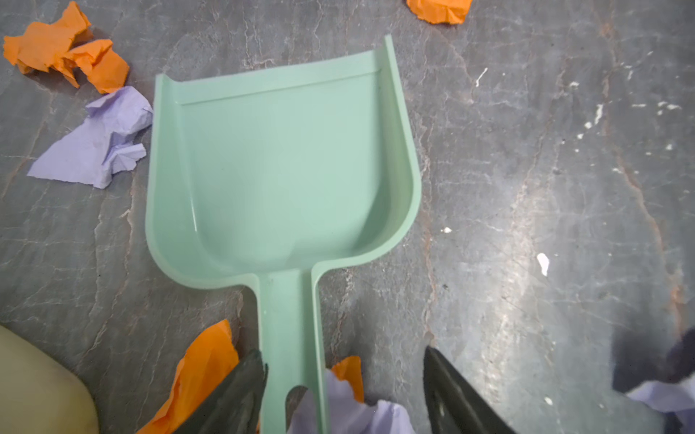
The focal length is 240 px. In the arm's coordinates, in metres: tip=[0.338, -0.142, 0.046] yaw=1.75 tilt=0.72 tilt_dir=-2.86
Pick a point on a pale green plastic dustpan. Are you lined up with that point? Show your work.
Pale green plastic dustpan: at (283, 192)
Where the gripper would land, going straight down: (349, 338)
Offset right in the picture ≈ -0.040 m
Offset up in the picture ≈ 0.078 m
Picture right, in the arm's axes = (cos(yaw), sin(yaw)) = (cos(1.75), sin(1.75)) = (-0.178, 0.984)
Picture up, in the arm's axes = (-sin(yaw), cos(yaw)) = (-0.984, -0.178)
Move = offset right × picture right + offset up × picture up = -0.040 × (-0.178, 0.984) + 0.078 × (-0.984, -0.178) = (-0.070, -0.053) m
New position = tip + move = (0.338, -0.142) + (-0.070, -0.053) = (0.268, -0.195) m
Length of the move = √((-0.070)² + (-0.053)²) = 0.088 m
Lined up (within 0.02 m)? 0.088 ≥ 0.02, so no
